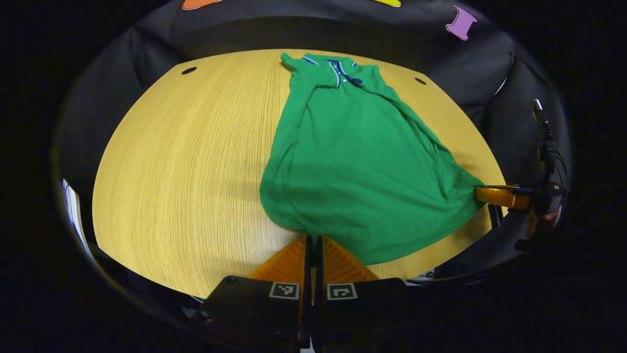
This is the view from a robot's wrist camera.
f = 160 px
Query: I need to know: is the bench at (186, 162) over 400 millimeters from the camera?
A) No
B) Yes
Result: A
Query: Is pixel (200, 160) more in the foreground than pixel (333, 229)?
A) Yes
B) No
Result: B
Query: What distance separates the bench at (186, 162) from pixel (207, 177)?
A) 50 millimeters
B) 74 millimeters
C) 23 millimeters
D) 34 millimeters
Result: A
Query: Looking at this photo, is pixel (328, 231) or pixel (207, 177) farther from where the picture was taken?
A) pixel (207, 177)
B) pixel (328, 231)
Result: A
